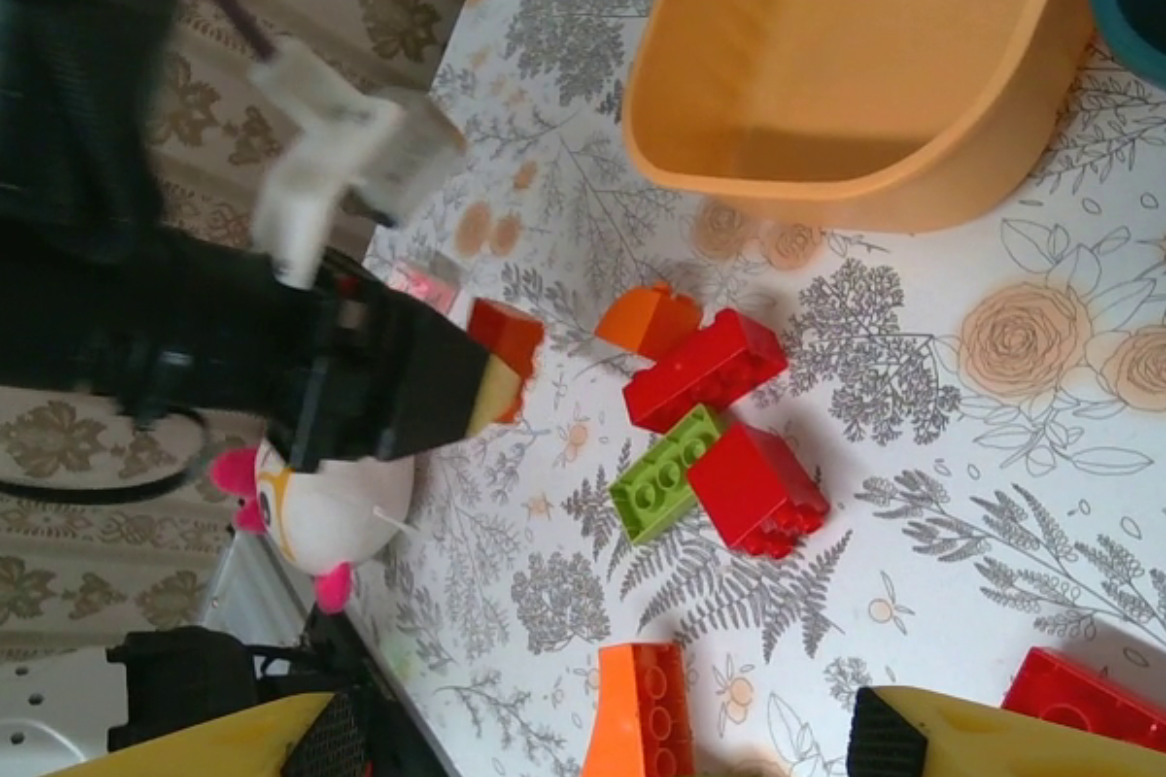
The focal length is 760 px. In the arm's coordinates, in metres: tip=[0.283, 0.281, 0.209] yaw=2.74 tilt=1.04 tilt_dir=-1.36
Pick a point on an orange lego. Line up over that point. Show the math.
Orange lego: at (640, 748)
Going straight down, the gripper lands at: (1033, 705)
Gap right in the image ≈ -0.140 m
Gap up in the image ≈ -0.014 m
Image right, in the arm's axes = (cos(yaw), sin(yaw)) = (cos(2.74), sin(2.74)) = (-0.920, 0.391)
Image up, in the arm's axes = (-sin(yaw), cos(yaw)) = (-0.391, -0.920)
Move = gap right × image right + gap up × image up = -0.140 × (-0.920, 0.391) + (-0.014) × (-0.391, -0.920) = (0.134, -0.042) m
New position = tip + move = (0.283, 0.281) + (0.134, -0.042) = (0.417, 0.239) m
Distance to move = √(0.134² + (-0.042)²) = 0.140 m
Lined up before moving (within 0.02 m)? 0.140 ≥ 0.02, so no
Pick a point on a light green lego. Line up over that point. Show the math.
Light green lego: at (653, 494)
Going straight down, the gripper lands at: (1033, 705)
Gap right in the image ≈ -0.140 m
Gap up in the image ≈ 0.091 m
Image right, in the arm's axes = (cos(yaw), sin(yaw)) = (cos(2.74), sin(2.74)) = (-0.920, 0.391)
Image up, in the arm's axes = (-sin(yaw), cos(yaw)) = (-0.391, -0.920)
Move = gap right × image right + gap up × image up = -0.140 × (-0.920, 0.391) + 0.091 × (-0.391, -0.920) = (0.093, -0.138) m
New position = tip + move = (0.283, 0.281) + (0.093, -0.138) = (0.376, 0.143) m
Distance to move = √(0.093² + (-0.138)²) = 0.166 m
Lined up before moving (within 0.02 m)? 0.166 ≥ 0.02, so no
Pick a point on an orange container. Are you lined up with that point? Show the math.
Orange container: at (887, 101)
Going straight down, the gripper lands at: (1033, 705)
Gap right in the image ≈ -0.013 m
Gap up in the image ≈ 0.228 m
Image right, in the arm's axes = (cos(yaw), sin(yaw)) = (cos(2.74), sin(2.74)) = (-0.920, 0.391)
Image up, in the arm's axes = (-sin(yaw), cos(yaw)) = (-0.391, -0.920)
Move = gap right × image right + gap up × image up = -0.013 × (-0.920, 0.391) + 0.228 × (-0.391, -0.920) = (-0.077, -0.215) m
New position = tip + move = (0.283, 0.281) + (-0.077, -0.215) = (0.206, 0.066) m
Distance to move = √((-0.077)² + (-0.215)²) = 0.228 m
Lined up (within 0.02 m)? 0.228 ≥ 0.02, so no
